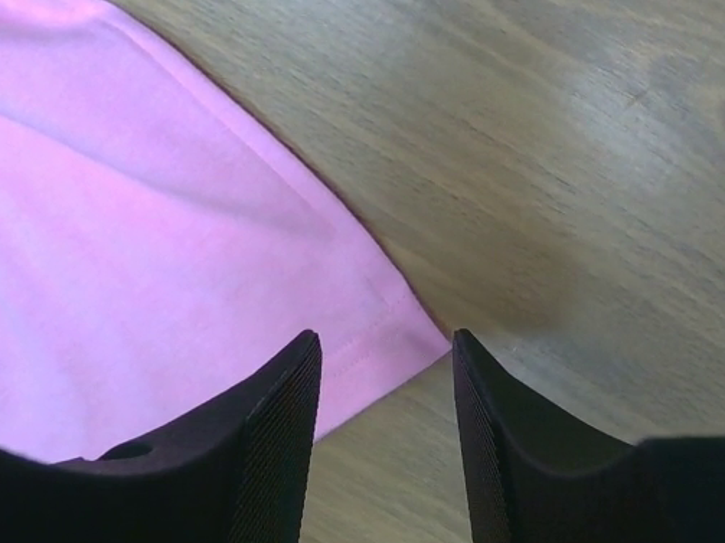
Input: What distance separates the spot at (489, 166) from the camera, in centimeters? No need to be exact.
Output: Depth: 17 centimeters.
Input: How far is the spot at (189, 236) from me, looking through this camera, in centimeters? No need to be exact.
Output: 19 centimeters from the camera.
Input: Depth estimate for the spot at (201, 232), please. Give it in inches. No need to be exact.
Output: The spot at (201, 232) sits about 8 inches away.
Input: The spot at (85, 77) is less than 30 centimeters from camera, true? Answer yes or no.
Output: yes
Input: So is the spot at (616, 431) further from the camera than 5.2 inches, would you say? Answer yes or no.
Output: yes
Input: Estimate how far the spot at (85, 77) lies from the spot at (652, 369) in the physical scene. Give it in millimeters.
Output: About 202 millimeters apart.
